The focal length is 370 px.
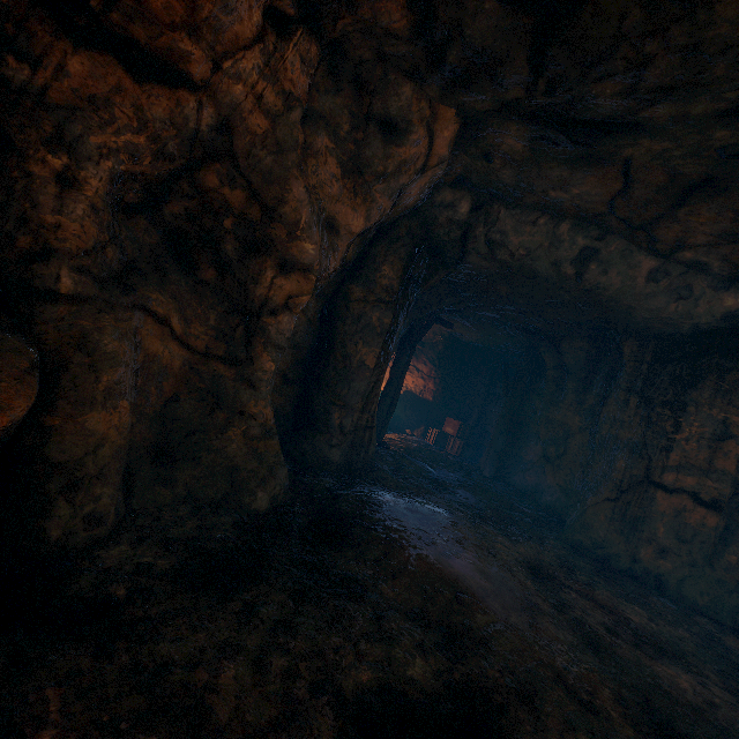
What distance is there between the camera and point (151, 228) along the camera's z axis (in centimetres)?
364

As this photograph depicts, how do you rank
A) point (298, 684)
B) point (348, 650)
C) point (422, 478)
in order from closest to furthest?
point (298, 684)
point (348, 650)
point (422, 478)

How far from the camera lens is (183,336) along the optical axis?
3811mm

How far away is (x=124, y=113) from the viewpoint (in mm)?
2662

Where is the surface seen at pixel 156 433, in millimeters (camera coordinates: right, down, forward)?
(-2009, 604, 3484)

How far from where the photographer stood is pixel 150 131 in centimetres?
284

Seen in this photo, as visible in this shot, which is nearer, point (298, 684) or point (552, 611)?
point (298, 684)

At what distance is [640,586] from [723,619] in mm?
998

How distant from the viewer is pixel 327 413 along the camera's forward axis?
6.20m

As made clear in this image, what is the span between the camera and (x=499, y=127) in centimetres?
443

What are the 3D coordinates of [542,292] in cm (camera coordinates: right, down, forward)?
(348, -155, 745)

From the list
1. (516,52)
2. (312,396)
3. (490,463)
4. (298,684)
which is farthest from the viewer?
(490,463)

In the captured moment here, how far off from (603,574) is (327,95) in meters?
7.73

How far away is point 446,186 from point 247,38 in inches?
162

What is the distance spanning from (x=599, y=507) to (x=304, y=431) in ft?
18.6

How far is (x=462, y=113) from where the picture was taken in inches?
165

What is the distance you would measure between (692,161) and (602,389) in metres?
5.65

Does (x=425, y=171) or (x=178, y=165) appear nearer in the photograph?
(x=178, y=165)

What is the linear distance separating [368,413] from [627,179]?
5136 mm

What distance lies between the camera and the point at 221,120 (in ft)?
10.2

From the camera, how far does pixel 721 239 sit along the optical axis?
519cm

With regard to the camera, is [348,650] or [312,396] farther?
[312,396]

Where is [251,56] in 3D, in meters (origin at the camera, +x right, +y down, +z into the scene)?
(-0.90, -2.37, 2.79)
